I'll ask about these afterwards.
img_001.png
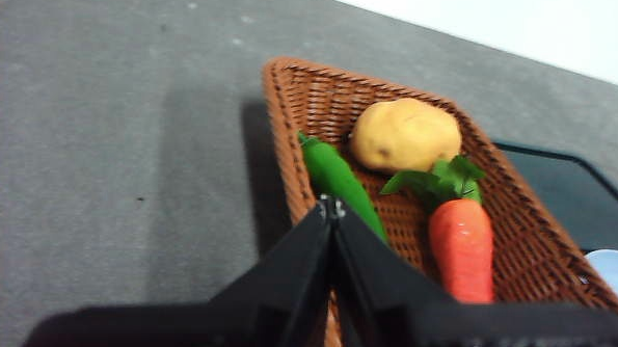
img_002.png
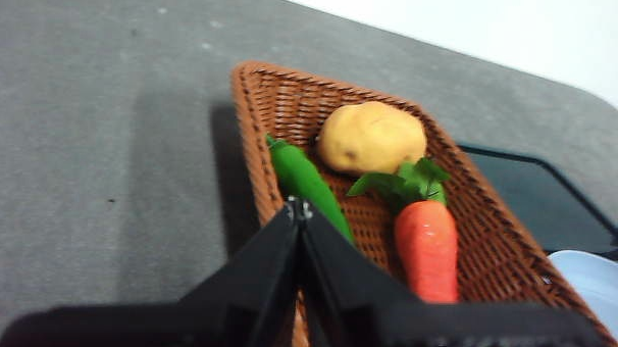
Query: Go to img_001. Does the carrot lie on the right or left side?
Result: right
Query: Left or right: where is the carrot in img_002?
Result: right
